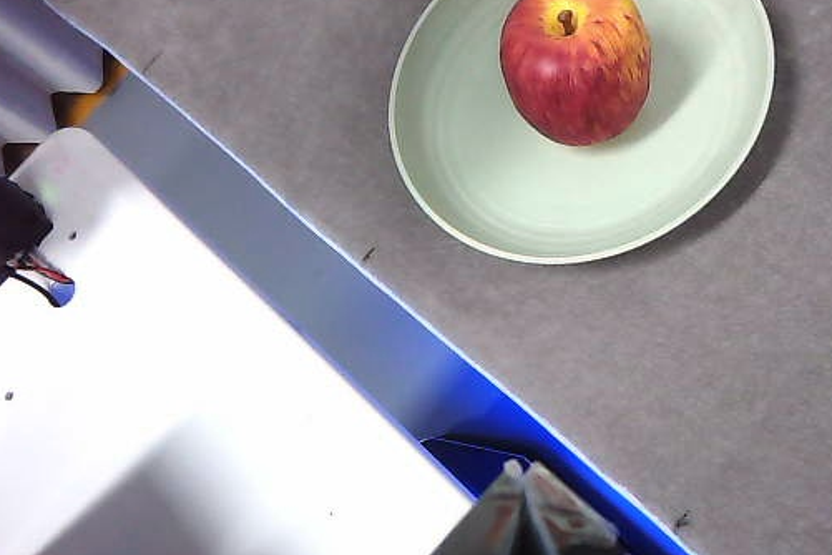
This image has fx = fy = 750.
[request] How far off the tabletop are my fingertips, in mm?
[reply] 224
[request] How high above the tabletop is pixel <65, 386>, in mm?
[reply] 0
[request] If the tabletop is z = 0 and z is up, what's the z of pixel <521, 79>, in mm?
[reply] 58
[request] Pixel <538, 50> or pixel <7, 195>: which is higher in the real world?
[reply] pixel <538, 50>
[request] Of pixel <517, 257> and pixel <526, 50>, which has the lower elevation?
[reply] pixel <517, 257>
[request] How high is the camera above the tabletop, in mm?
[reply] 356
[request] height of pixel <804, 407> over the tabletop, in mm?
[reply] 0
